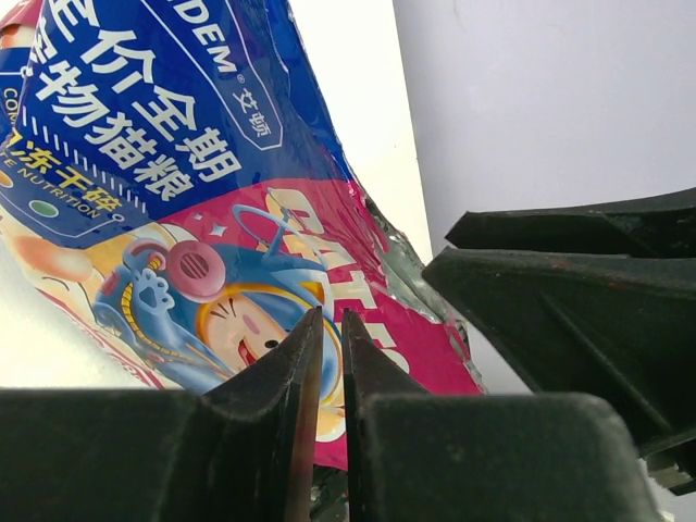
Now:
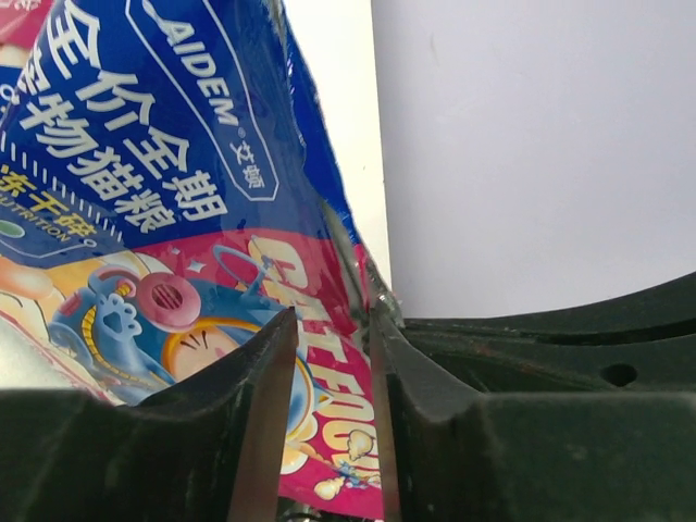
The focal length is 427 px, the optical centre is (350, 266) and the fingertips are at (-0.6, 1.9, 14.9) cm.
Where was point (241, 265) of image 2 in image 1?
[261, 224]
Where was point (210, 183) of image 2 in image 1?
[220, 139]
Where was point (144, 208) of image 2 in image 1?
[161, 174]
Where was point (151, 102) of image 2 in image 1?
[152, 58]
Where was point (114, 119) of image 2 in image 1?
[120, 80]
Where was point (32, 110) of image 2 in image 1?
[44, 80]
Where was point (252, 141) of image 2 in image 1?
[253, 87]
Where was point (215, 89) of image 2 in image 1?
[211, 36]
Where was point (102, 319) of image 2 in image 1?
[139, 295]
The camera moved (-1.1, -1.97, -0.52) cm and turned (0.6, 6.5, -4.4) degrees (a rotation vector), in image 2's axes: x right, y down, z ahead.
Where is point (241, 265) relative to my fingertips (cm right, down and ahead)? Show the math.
Match in image 1: (261, 224)
Lens distortion: small
With the camera's turn undone = (261, 224) rotated by (-0.6, -6.5, 4.4) degrees = (213, 219)
Disparity in y = 219 - 265 = -46 px
Pixels from centre = 219 - 266 = -47 px
Depth = (focal length * move down - pixels from centre * move ahead) / disparity = (427 * (-1.97) - (-47) * (-0.52)) / (-46) = (-841.19 - 24.44) / (-46) = -865.63 / (-46) = 18.8 cm
Right of the camera = (x - centre x) * depth / focal length = (241 - 350) * 18.8 / 427 = -4.8 cm
Down from the camera = (y - centre y) * depth / focal length = (265 - 266) * 18.8 / 427 = 0.0 cm
From the fingertips = (right, down, depth) - fingertips = (-4.8, 0.0, 18.8) - (-0.6, 1.9, 14.9) = (-4.2, -1.9, 3.9) cm
Between the fingers? no
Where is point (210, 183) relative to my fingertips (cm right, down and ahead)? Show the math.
Match in image 1: (220, 139)
Lens distortion: small
With the camera's turn undone = (220, 139) rotated by (-0.6, -6.5, 4.4) degrees = (176, 127)
Disparity in y = 127 - 183 = -56 px
Pixels from centre = 127 - 266 = -139 px
Depth = (focal length * move down - pixels from centre * move ahead) / disparity = (427 * (-1.97) - (-139) * (-0.52)) / (-56) = (-841.19 - 72.28) / (-56) = -913.47 / (-56) = 16.3 cm
Right of the camera = (x - centre x) * depth / focal length = (210 - 350) * 16.3 / 427 = -5.3 cm
Down from the camera = (y - centre y) * depth / focal length = (183 - 266) * 16.3 / 427 = -3.2 cm
From the fingertips = (right, down, depth) - fingertips = (-5.3, -3.2, 16.3) - (-0.6, 1.9, 14.9) = (-4.7, -5.1, 1.4) cm
Between the fingers? no
